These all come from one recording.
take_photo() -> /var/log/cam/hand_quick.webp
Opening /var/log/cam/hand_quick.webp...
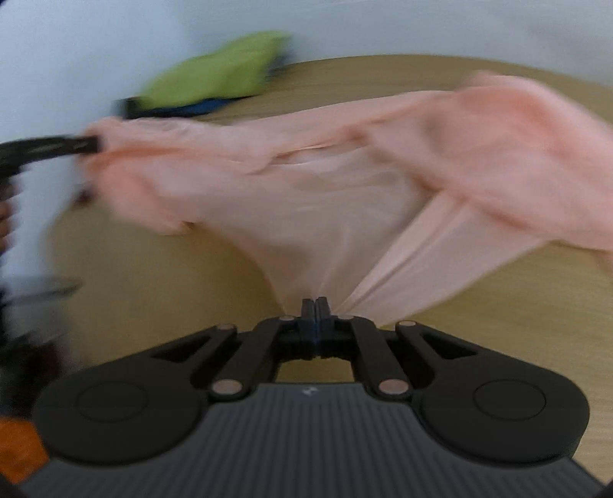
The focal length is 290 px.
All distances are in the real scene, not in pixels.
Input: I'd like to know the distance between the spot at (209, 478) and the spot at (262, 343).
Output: It comes to 5.1 cm.
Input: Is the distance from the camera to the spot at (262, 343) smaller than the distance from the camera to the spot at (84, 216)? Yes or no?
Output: yes
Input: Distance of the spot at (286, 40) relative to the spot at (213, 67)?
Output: approx 20.8 cm
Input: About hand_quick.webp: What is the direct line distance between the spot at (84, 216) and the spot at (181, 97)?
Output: Estimated: 39.4 cm.
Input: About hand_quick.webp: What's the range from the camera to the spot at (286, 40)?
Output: 59.5 cm or so.
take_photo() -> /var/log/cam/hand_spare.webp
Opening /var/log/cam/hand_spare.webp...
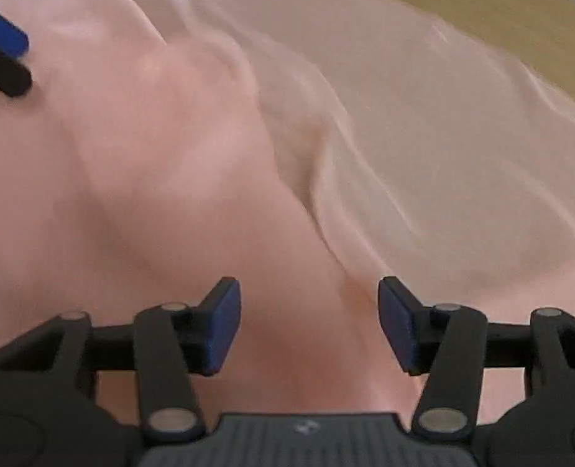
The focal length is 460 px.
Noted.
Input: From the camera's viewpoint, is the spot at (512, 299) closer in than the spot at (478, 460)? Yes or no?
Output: no
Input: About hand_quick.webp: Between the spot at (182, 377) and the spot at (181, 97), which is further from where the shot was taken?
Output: The spot at (181, 97) is deeper.
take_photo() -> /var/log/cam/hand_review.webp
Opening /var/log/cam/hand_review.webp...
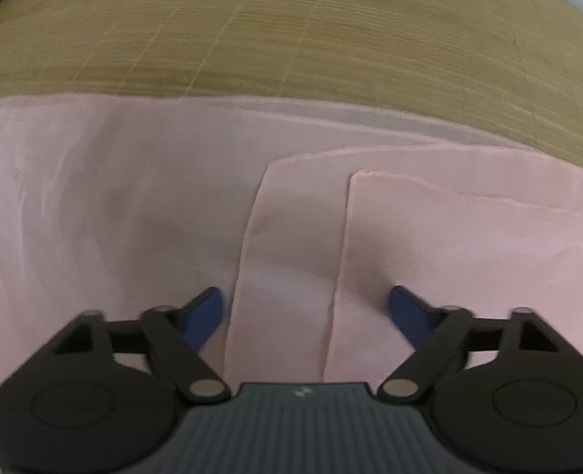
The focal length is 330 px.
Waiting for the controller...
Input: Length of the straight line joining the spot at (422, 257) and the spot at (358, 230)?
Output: Roughly 3.4 cm in a straight line.
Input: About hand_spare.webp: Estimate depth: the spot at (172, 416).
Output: Maybe 6.3 cm.
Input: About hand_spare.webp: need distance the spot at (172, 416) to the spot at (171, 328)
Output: 3.2 cm
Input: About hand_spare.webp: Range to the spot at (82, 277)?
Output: Its depth is about 19.8 cm.
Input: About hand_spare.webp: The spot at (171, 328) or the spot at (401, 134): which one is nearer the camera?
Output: The spot at (171, 328) is in front.
